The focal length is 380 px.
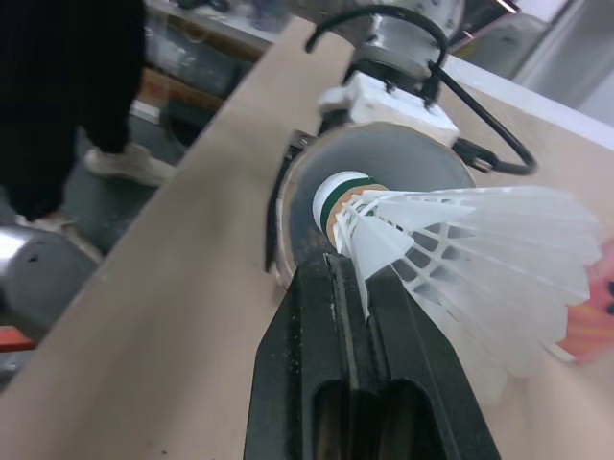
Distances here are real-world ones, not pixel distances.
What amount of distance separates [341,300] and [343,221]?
47mm

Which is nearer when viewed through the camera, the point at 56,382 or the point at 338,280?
the point at 338,280

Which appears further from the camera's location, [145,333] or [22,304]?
[22,304]

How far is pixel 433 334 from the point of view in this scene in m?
0.065

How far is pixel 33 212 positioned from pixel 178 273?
0.852 meters

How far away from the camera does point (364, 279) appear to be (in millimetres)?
75

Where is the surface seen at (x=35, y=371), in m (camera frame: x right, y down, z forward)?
(-0.125, 0.065, 0.171)

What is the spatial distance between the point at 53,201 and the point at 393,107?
94.0 cm

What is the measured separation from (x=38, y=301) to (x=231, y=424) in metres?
0.233

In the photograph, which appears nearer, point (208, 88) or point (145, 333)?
point (145, 333)

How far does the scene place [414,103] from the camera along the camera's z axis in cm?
19.5

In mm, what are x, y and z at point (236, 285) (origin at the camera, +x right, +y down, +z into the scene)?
(-44, 33, 232)

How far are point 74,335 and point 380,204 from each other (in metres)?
0.167

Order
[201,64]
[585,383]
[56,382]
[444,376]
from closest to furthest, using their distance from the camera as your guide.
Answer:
[444,376]
[56,382]
[585,383]
[201,64]

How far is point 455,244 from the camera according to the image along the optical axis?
0.332 feet

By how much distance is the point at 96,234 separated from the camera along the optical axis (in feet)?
3.125

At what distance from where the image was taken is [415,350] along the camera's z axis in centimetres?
6.1

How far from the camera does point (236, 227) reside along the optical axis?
0.260 m

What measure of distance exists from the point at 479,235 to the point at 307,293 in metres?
0.052

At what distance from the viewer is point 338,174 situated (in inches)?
5.44

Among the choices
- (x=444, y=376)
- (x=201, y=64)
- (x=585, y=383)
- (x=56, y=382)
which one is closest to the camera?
(x=444, y=376)

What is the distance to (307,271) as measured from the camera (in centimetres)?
7.7

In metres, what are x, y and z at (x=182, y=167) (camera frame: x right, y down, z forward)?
(-0.095, -0.048, 0.283)
